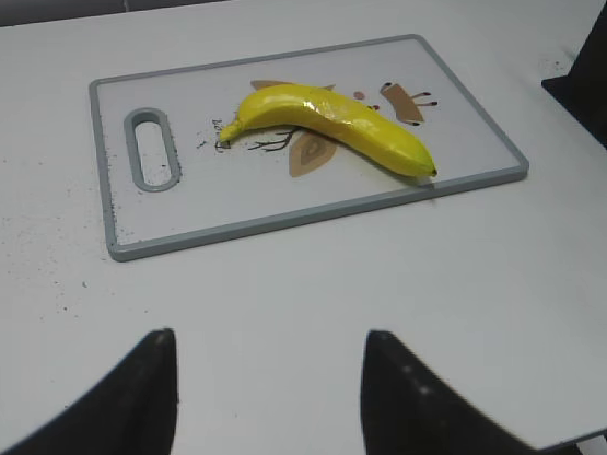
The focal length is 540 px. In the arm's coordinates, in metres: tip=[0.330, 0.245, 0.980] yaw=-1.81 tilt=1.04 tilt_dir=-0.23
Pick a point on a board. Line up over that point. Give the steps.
Board: pixel (236, 200)
Where the gripper would land: below the image
Error right in the image ≈ -0.025 m
Error up in the image ≈ 0.248 m
Image right, in the arm's axes = (cos(yaw), sin(yaw)) = (cos(-1.81), sin(-1.81)) = (-0.237, -0.972)
Image up, in the arm's axes = (-sin(yaw), cos(yaw)) = (0.972, -0.237)
Move = error right × image right + error up × image up = -0.025 × (-0.237, -0.972) + 0.248 × (0.972, -0.237) = (0.247, -0.034) m
Target = tip + move = (0.330, 0.245) + (0.247, -0.034) = (0.577, 0.211) m
Distance to move = √(0.247² + (-0.034)²) = 0.249 m
Already lined up (within 0.02 m)? 0.249 ≥ 0.02, so no
